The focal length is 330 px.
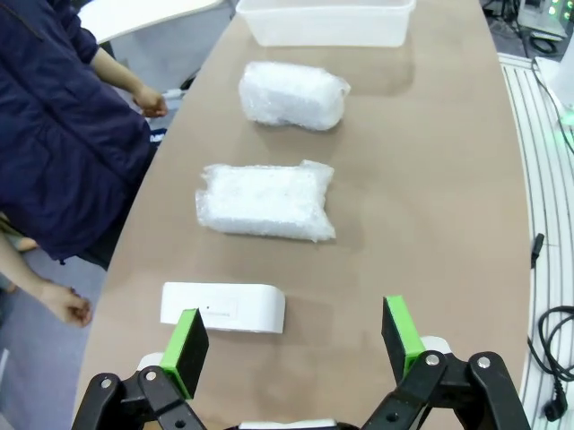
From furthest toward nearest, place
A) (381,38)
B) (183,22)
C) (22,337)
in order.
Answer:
(183,22)
(22,337)
(381,38)

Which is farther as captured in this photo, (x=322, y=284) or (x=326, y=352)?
(x=322, y=284)

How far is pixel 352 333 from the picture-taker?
13.90 inches

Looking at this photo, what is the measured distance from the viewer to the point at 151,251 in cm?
45.6

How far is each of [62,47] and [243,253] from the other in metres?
0.505

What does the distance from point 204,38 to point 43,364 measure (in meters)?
2.626

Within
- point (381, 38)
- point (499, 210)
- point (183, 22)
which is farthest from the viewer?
point (183, 22)

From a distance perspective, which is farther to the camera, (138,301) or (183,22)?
(183,22)

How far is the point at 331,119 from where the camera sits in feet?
1.454

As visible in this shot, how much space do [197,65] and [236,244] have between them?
7.088 ft

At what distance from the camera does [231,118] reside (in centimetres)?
53.0

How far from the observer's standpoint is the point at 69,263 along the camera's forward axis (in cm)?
166.2

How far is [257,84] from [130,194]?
37.9 centimetres

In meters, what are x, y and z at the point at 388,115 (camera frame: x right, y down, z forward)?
(0.150, -0.161, 0.466)

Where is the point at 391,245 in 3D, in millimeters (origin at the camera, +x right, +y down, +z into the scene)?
(123, 31, 385)

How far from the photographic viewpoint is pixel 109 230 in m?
0.643

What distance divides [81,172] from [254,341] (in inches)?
16.94

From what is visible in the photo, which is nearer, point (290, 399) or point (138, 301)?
point (290, 399)

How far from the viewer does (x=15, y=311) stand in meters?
1.648

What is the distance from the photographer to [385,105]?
475mm

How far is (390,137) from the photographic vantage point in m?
0.449

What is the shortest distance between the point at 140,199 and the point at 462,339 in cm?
51.2

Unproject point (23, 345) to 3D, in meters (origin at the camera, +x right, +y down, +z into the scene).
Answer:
(-1.779, 0.835, 1.525)
